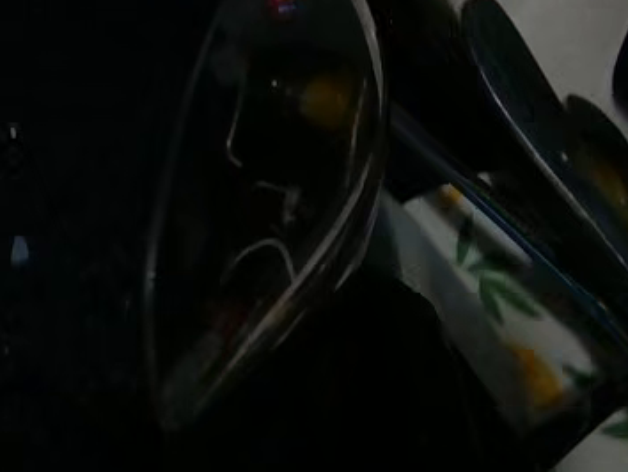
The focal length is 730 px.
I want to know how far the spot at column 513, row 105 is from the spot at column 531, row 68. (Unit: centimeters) About 1.1 centimeters apart.
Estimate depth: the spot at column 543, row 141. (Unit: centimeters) It's about 12.4 centimeters away.
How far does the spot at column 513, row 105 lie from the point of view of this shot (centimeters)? I'd say 12.6 centimeters.
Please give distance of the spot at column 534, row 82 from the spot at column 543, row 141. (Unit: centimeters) I'd say 1.3 centimeters.
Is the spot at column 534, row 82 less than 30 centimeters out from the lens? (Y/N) Y
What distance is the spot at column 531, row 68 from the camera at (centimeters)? Roughly 13.2 centimeters from the viewpoint.
